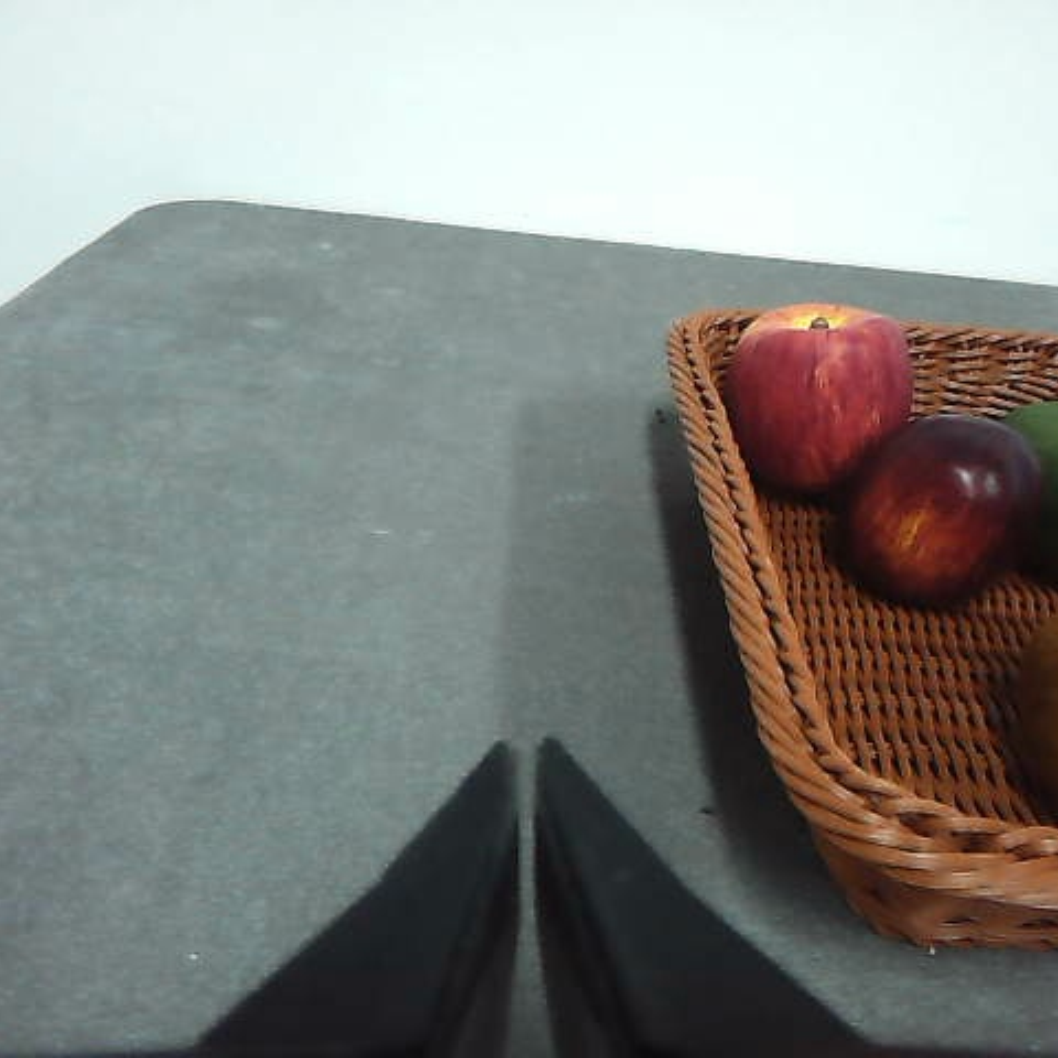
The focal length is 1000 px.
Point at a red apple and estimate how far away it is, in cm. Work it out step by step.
Pixel: (816, 373)
Edges: (818, 305), (818, 492)
Size in the image = 492 - 305 = 187 px
True size ≈ 7.2 cm
Distance from the camera = focal length * true size / size in the image = 1000 * 7.2 / 187 = 38.5 cm
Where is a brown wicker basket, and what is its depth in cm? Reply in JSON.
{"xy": [880, 704], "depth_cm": 30.0}
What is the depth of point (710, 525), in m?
0.285
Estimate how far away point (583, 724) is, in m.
0.294
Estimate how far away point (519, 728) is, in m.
0.289
